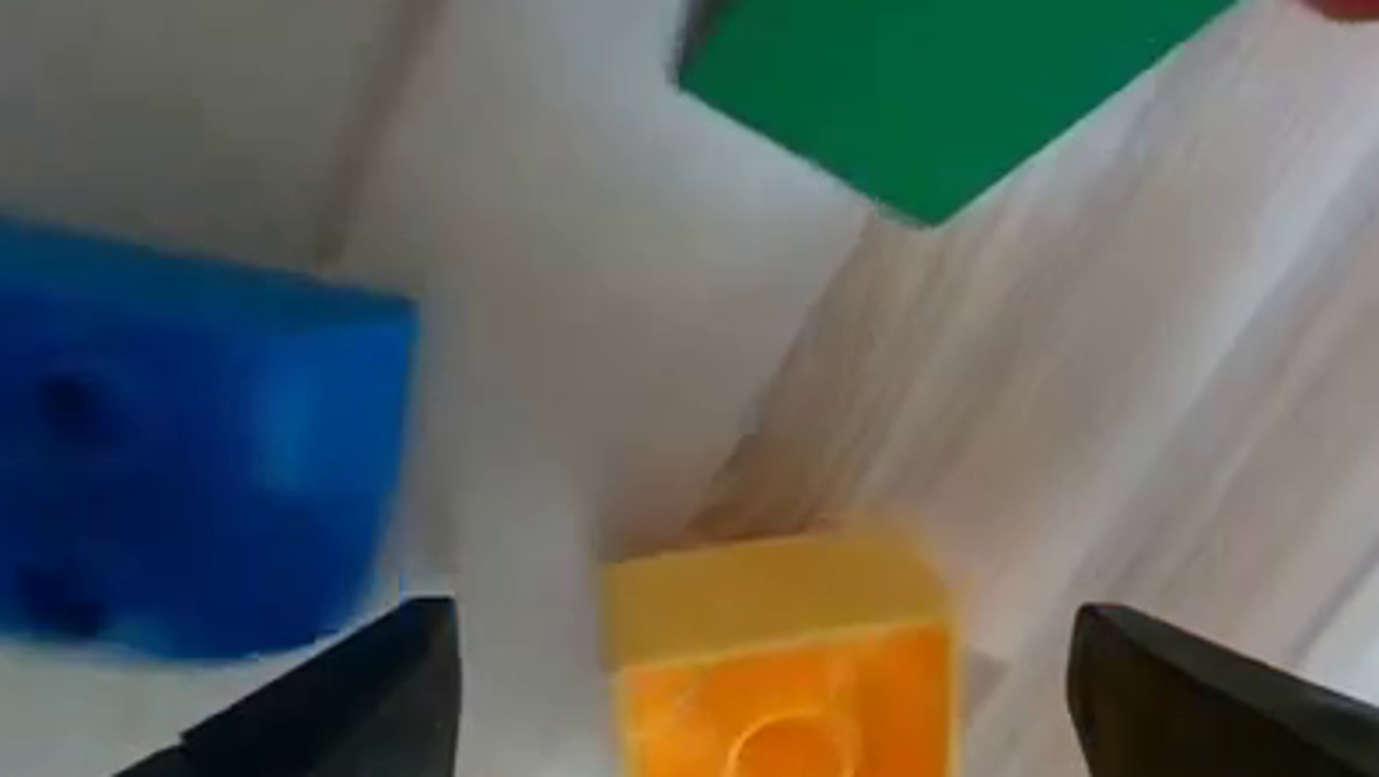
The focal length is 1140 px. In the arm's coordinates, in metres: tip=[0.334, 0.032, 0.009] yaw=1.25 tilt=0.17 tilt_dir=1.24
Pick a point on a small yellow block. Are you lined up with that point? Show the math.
Small yellow block: pixel (775, 747)
Going straight down, the gripper lands at: (786, 647)
Error right in the picture ≈ -0.002 m
Error up in the picture ≈ -0.006 m
Picture right, in the arm's axes = (cos(yaw), sin(yaw)) = (cos(1.25), sin(1.25)) = (0.315, 0.949)
Picture up, in the arm's axes = (-sin(yaw), cos(yaw)) = (-0.949, 0.315)
Move = error right * picture right + error up * picture up = -0.002 * (0.315, 0.949) + (-0.006) * (-0.949, 0.315) = (0.005, -0.004) m
Goal = tip + move = (0.334, 0.032) + (0.005, -0.004) = (0.339, 0.028) m
Distance to move = sqrt(0.005^2 + (-0.004)^2) = 0.006 m
Lined up (within 0.02 m)? 0.006 < 0.02, so yes
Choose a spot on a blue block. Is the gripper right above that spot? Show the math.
Blue block: pixel (57, 467)
Going straight down, the gripper lands at: (786, 647)
Error right in the picture ≈ -0.059 m
Error up in the picture ≈ 0.025 m
Picture right, in the arm's axes = (cos(yaw), sin(yaw)) = (cos(1.25), sin(1.25)) = (0.315, 0.949)
Picture up, in the arm's axes = (-sin(yaw), cos(yaw)) = (-0.949, 0.315)
Move = error right * picture right + error up * picture up = -0.059 * (0.315, 0.949) + 0.025 * (-0.949, 0.315) = (-0.042, -0.048) m
Goal = tip + move = (0.334, 0.032) + (-0.042, -0.048) = (0.292, -0.016) m
Distance to move = sqrt((-0.042)^2 + (-0.048)^2) = 0.064 m
Lined up (within 0.02 m)? 0.064 >= 0.02, so no
